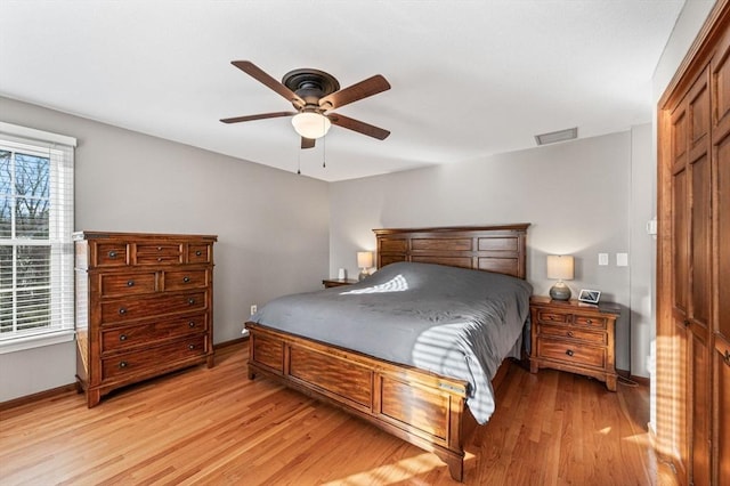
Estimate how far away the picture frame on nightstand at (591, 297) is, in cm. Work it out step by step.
Opposite edges: (578, 296), (600, 296)
Physical span ≈ 22.3 cm
Span in pixels = 600 − 578 = 22 px
Focal length ≈ 320 px
Depth = focal length × physical span ÷ span in pixels = 320 × 22.3 ÷ 22 = 324.4 cm
